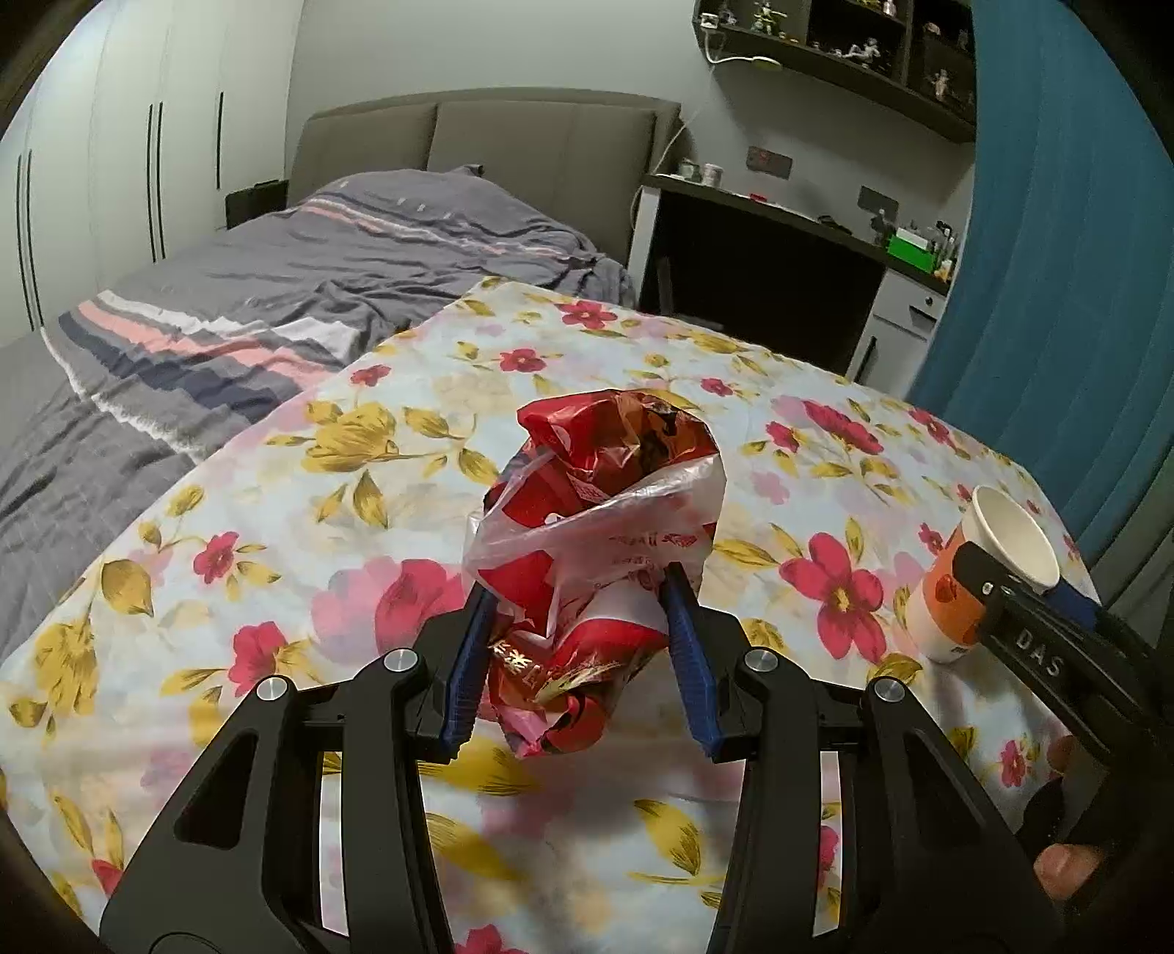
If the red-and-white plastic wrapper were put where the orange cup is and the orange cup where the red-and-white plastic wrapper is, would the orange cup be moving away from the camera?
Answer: No
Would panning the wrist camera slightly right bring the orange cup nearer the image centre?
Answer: Yes
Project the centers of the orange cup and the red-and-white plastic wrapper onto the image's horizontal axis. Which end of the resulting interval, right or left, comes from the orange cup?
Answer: Right
